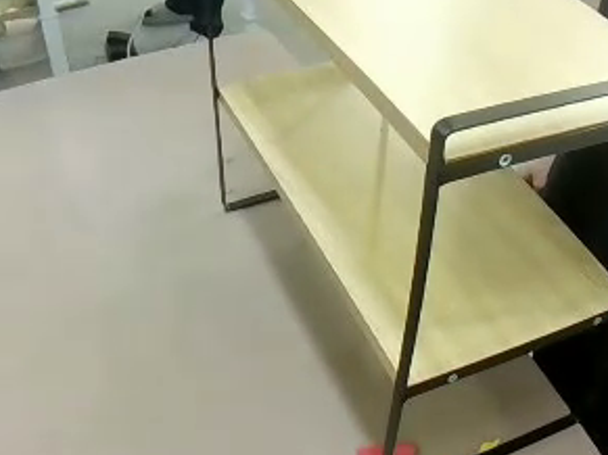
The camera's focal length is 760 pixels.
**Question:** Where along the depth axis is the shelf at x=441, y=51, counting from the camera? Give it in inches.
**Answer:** around 17.4 in

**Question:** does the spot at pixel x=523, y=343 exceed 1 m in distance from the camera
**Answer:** no

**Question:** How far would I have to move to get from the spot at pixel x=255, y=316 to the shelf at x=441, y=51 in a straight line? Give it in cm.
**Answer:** around 37.4 cm

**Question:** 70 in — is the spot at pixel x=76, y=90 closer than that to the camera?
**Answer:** yes

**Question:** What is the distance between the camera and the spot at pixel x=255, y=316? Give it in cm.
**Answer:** around 73.7 cm

